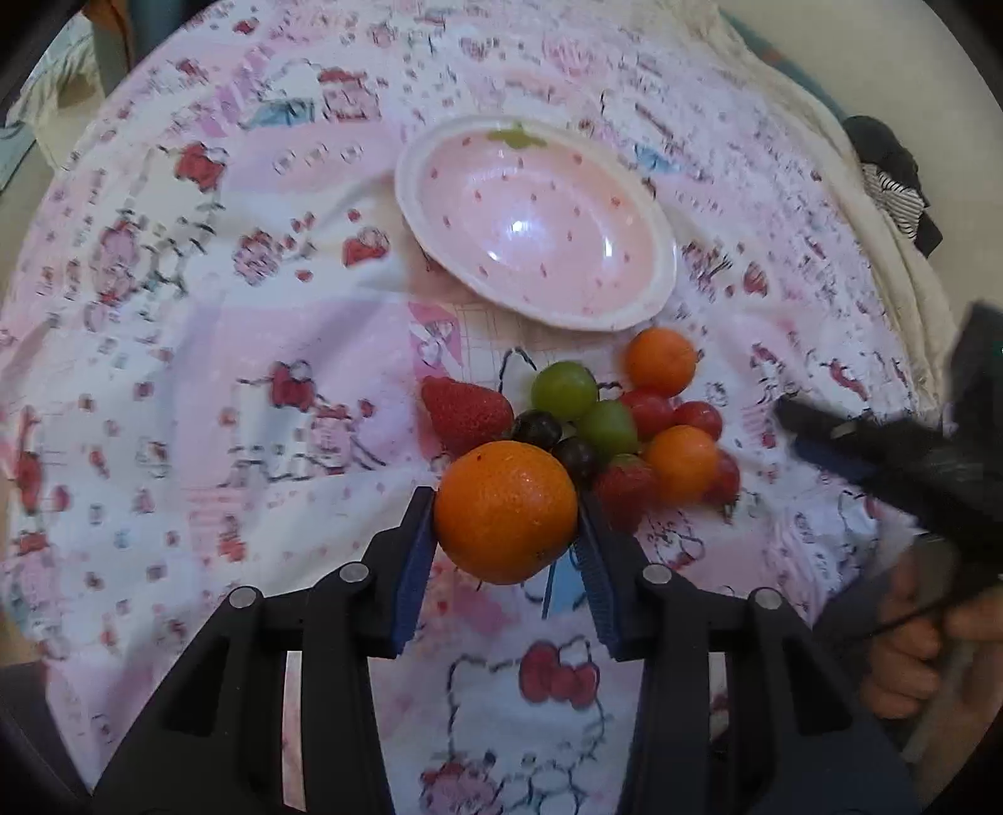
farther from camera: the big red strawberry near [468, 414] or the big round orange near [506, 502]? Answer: the big red strawberry
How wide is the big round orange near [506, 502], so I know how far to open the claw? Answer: 4.0 cm
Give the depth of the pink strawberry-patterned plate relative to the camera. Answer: 24.9 cm
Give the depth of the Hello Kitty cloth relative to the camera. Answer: 14.6 cm
